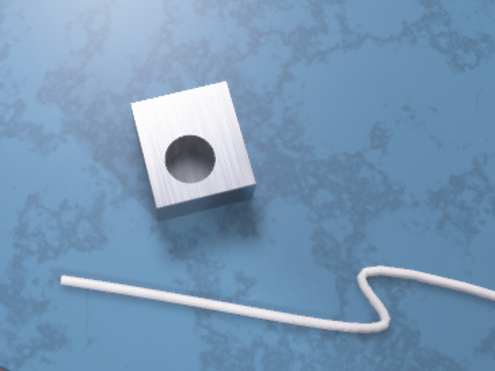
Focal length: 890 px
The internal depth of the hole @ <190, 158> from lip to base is 3.7 centimeters.
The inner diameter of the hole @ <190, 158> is 3.4 centimeters.
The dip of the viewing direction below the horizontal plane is 74 deg.
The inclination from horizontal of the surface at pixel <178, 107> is 0 deg.
